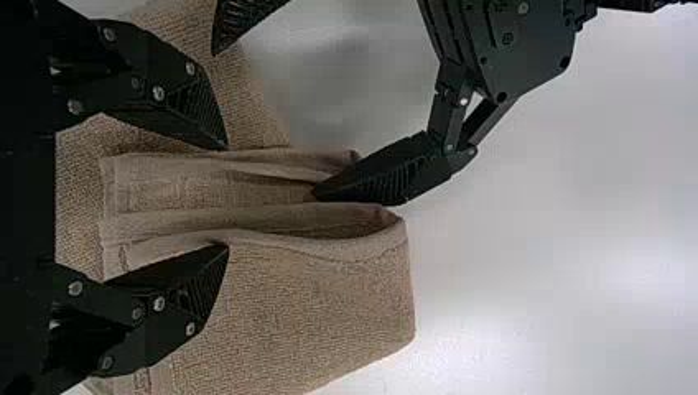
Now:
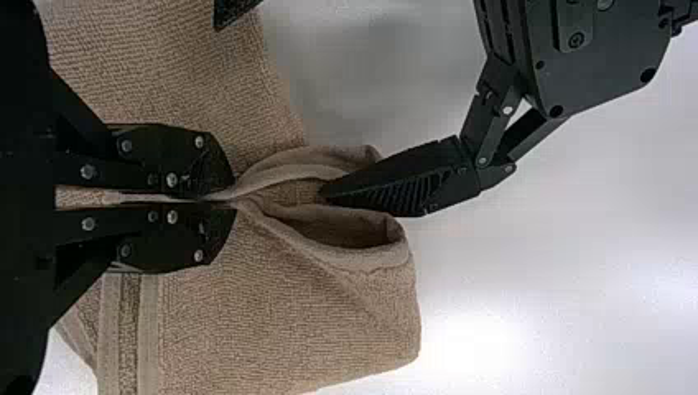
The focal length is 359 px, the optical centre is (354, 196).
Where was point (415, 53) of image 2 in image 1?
[375, 69]
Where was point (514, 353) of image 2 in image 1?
[495, 333]
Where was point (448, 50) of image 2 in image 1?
[403, 65]
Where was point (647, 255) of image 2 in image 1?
[595, 231]
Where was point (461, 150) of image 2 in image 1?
[430, 141]
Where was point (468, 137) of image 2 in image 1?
[434, 130]
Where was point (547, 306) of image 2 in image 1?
[518, 286]
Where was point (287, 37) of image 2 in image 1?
[263, 61]
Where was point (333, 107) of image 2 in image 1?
[309, 121]
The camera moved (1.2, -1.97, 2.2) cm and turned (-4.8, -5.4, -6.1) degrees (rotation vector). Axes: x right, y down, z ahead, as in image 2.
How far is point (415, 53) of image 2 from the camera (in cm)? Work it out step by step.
Same point in image 1: (375, 69)
Lens distortion: small
With the camera's turn undone = (375, 69) rotated by (4.8, 5.4, 6.1) degrees = (426, 37)
Shift in y = 37 − 53 = -16 px
Pixels from centre = 37 − 196 = -159 px
Depth = (focal length × move down − pixels from centre × move ahead) / shift = (359 × (-1.97) − (-159) × 2.2) / (-16) = (-707.23 − (-349.8)) / (-16) = -357.43 / (-16) = 22.3 cm
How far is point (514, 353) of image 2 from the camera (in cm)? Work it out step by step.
Same point in image 1: (495, 333)
Lens distortion: small
With the camera's turn undone = (495, 333) rotated by (4.8, 5.4, 6.1) degrees = (516, 320)
Shift in y = 320 − 353 = -33 px
Pixels from centre = 320 − 196 = 124 px
Depth = (focal length × move down − pixels from centre × move ahead) / shift = (359 × (-1.97) − 124 × 2.2) / (-33) = (-707.23 − 272.8) / (-33) = -980.03 / (-33) = 29.7 cm
